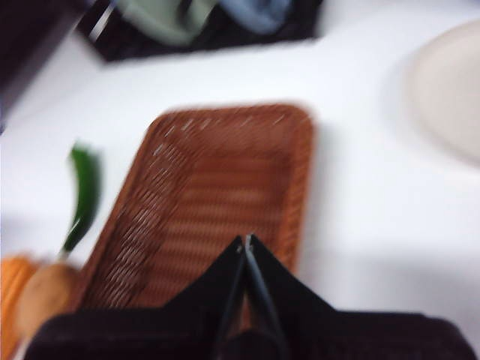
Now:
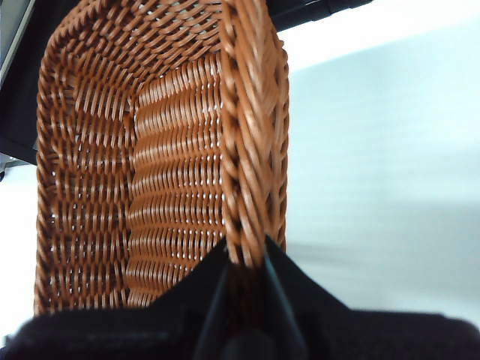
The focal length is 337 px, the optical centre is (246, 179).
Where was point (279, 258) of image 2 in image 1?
on the gripper
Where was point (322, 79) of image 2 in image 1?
[261, 86]
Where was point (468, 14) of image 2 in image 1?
[366, 60]
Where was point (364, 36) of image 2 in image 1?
[296, 62]
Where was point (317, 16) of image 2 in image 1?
[264, 42]
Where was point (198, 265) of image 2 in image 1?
on the gripper
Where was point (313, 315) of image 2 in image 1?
on the gripper
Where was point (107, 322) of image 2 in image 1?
on the gripper
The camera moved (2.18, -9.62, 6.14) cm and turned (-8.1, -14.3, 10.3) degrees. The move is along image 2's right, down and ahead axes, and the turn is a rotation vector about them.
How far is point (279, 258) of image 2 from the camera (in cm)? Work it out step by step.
Same point in image 1: it moves with the camera, so can't triangulate
Estimated depth ≈ 10.9 cm
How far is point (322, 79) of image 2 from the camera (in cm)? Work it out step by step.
Same point in image 1: (261, 86)
Lens distortion: small
With the camera's turn undone = (261, 86) rotated by (8.1, 14.3, -10.3) degrees = (327, 18)
Disparity in y = 18 − 79 = -61 px
Pixels from centre = 18 − 179 = -161 px
Depth = (focal length × move down − pixels from centre × move ahead) ÷ disparity = (337 × (-9.62) − (-161) × 6.14) ÷ (-61) = (-3241.94 − (-988.54)) ÷ (-61) = -2253.4 ÷ (-61) = 36.9 cm
